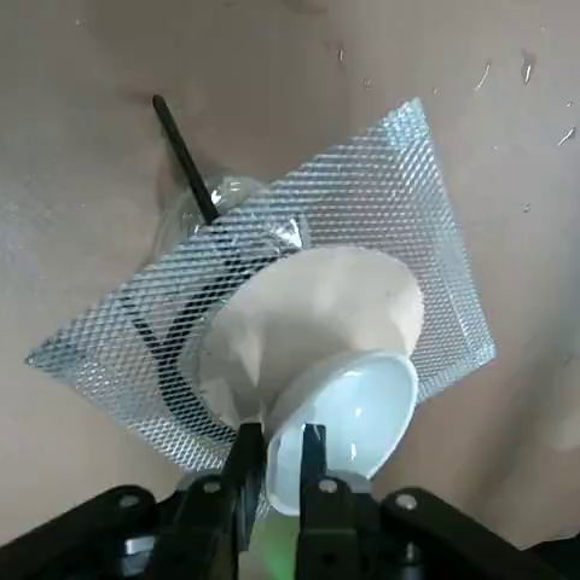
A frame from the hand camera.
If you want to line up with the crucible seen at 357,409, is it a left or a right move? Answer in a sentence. The lateral correction needed for the crucible seen at 357,409 is to the right.
